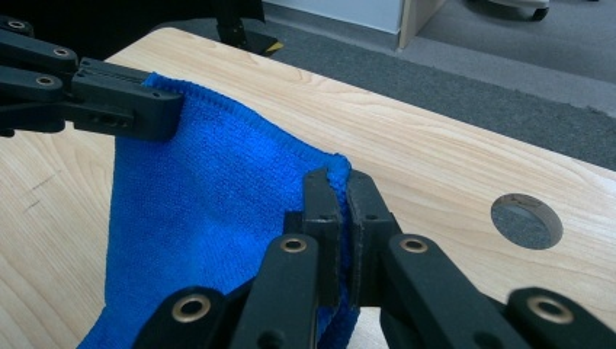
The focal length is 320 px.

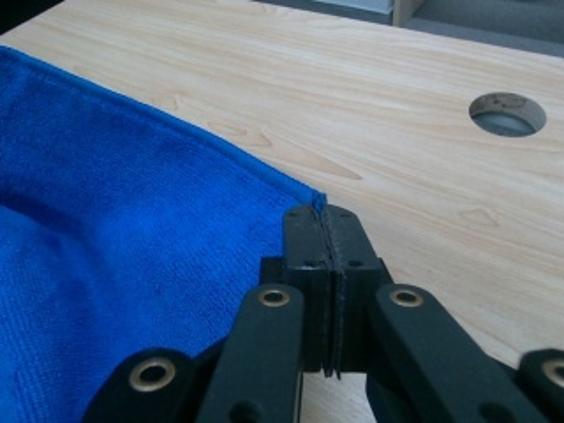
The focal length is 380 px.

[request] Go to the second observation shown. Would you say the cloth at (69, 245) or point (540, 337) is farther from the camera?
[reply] the cloth at (69, 245)
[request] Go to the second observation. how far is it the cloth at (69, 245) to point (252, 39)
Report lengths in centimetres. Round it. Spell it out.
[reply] twenty-seven centimetres
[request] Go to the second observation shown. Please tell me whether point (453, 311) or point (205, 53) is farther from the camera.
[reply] point (205, 53)
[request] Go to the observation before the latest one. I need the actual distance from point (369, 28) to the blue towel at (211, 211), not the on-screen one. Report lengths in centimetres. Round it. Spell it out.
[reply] one hundred fifty-one centimetres
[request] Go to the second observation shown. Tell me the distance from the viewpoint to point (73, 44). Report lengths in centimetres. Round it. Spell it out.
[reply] forty-two centimetres
